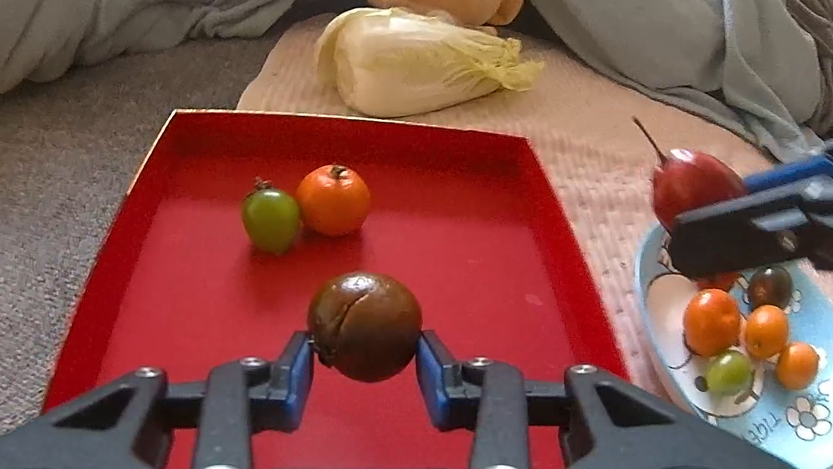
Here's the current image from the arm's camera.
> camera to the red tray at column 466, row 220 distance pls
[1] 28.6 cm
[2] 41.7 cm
1
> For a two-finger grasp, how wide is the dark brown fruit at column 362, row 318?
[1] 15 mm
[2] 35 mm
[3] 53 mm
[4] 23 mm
2
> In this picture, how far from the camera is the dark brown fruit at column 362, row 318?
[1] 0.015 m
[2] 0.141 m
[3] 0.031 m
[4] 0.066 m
2
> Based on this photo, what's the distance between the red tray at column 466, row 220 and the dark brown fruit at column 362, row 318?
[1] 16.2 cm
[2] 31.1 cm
1
